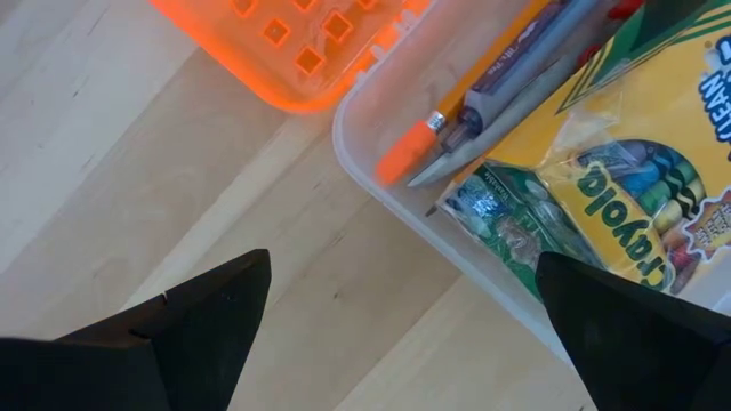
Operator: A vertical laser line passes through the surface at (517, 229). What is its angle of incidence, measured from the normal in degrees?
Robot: 50°
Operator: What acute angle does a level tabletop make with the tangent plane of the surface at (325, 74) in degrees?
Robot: 3°
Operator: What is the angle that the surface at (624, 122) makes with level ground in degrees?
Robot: 10°
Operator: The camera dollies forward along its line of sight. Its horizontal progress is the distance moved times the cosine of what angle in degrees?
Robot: 87°
